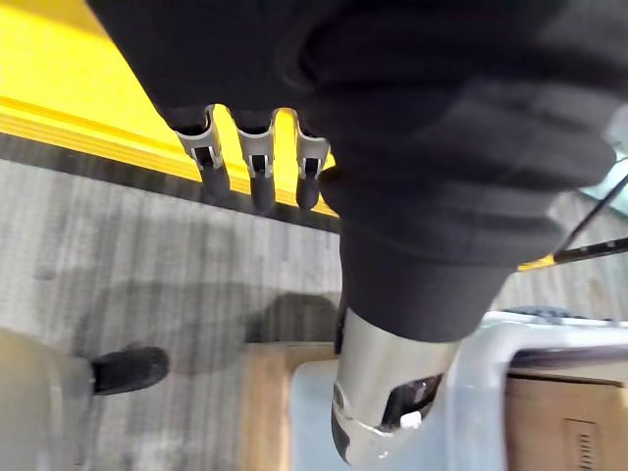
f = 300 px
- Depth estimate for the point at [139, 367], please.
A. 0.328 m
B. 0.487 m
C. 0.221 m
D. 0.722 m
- B. 0.487 m
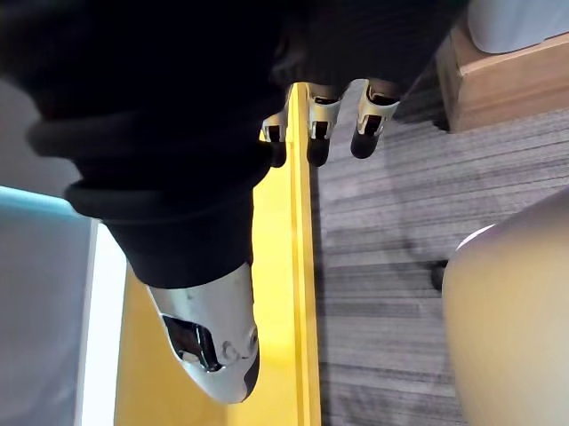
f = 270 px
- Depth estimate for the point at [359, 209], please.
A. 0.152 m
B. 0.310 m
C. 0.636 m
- C. 0.636 m
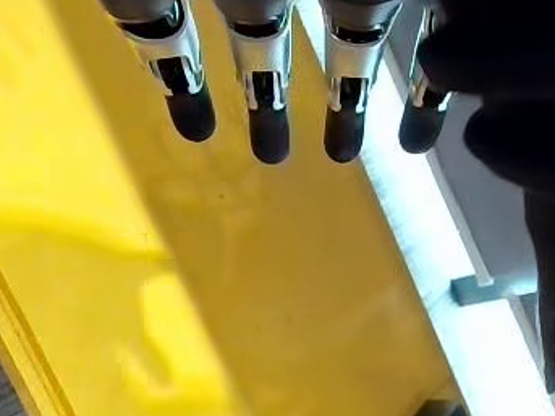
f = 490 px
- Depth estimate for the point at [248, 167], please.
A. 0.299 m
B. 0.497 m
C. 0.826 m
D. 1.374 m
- B. 0.497 m
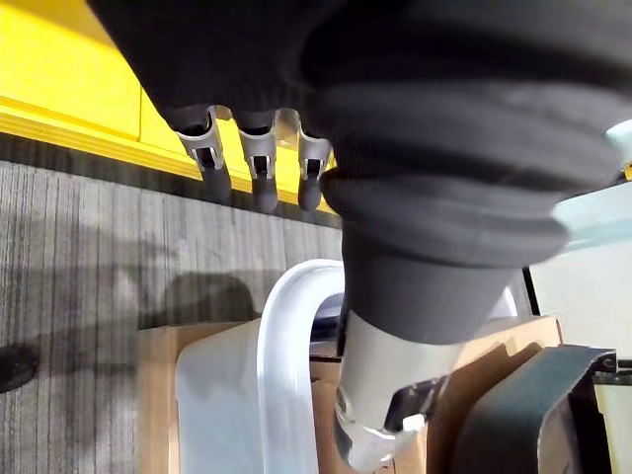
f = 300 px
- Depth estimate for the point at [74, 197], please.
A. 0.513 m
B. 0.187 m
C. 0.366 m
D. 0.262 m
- A. 0.513 m
